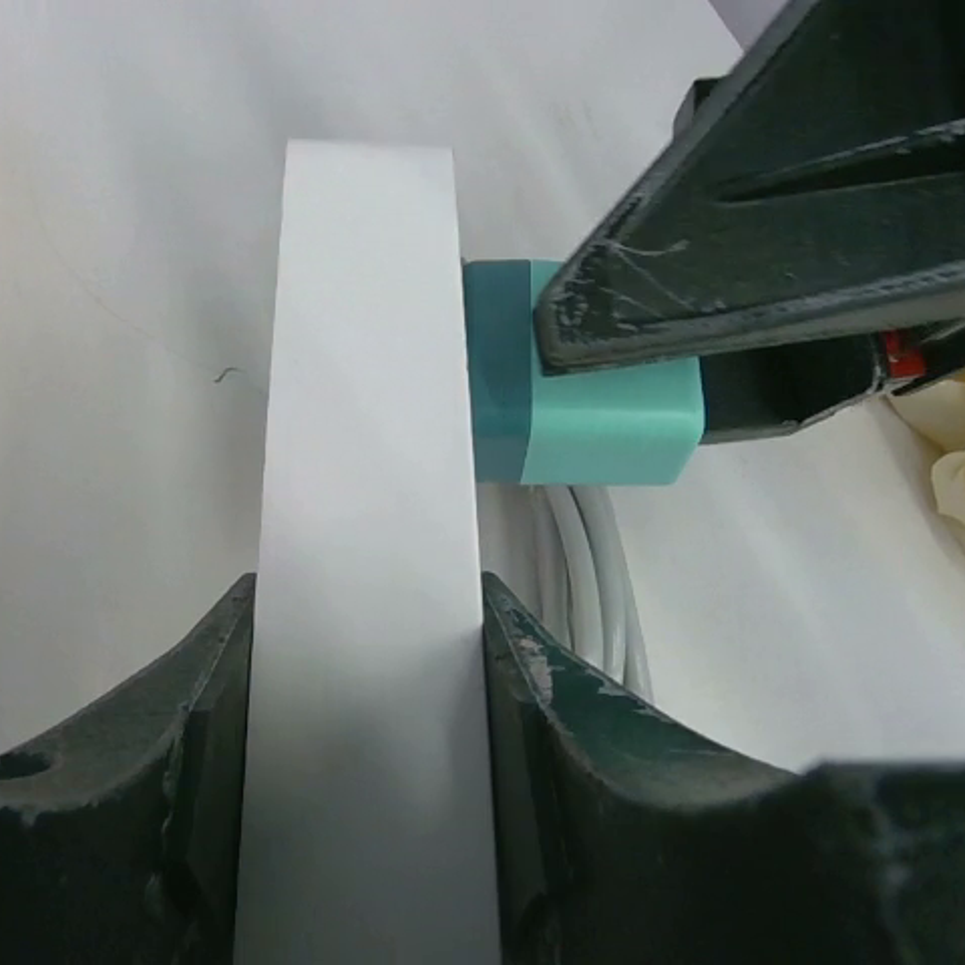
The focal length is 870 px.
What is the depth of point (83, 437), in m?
0.23
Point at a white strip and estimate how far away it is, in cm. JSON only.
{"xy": [368, 853], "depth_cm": 10.4}
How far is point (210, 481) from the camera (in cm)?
24.0
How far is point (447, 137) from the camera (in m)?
0.39
